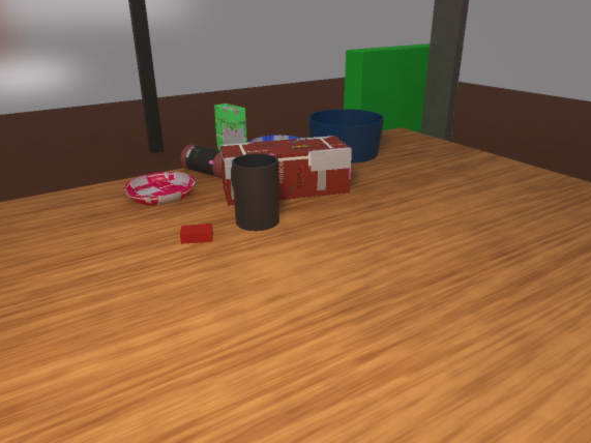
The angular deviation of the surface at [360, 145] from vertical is 5 deg.
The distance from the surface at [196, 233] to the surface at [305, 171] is 23.0 cm.
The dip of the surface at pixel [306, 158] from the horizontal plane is 90 deg.
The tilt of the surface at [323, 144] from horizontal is 0 deg.
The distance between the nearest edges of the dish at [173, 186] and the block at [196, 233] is 11.1 cm.
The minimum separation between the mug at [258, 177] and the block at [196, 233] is 4.1 cm.
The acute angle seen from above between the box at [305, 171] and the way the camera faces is 76 deg.
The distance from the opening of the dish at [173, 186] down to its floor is 1.6 cm.
